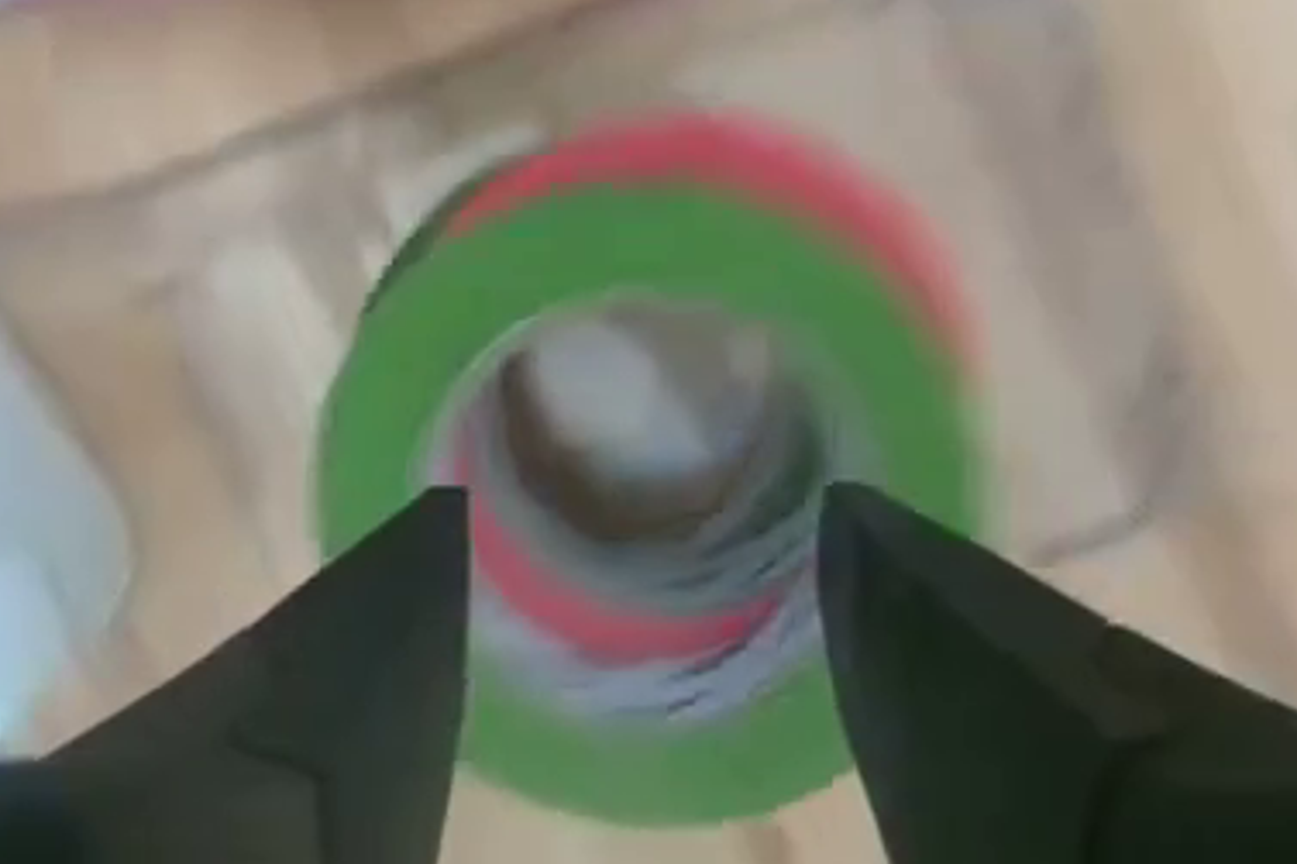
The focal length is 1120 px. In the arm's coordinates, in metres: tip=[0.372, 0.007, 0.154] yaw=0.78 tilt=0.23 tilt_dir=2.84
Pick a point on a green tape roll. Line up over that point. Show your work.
Green tape roll: at (600, 246)
Going straight down, the gripper lands at: (667, 315)
Error right in the image ~ -0.011 m
Error up in the image ~ 0.021 m
Image right, in the arm's axes = (cos(yaw), sin(yaw)) = (cos(0.78), sin(0.78)) = (0.711, 0.703)
Image up, in the arm's axes = (-sin(yaw), cos(yaw)) = (-0.703, 0.711)
Move = error right * image right + error up * image up = -0.011 * (0.711, 0.703) + 0.021 * (-0.703, 0.711) = (-0.023, 0.007) m
Goal = tip + move = (0.372, 0.007) + (-0.023, 0.007) = (0.349, 0.014) m
Distance to move = sqrt((-0.023)**2 + 0.007**2) = 0.024 m
Already lined up (within 0.02 m)? 0.024 >= 0.02, so no
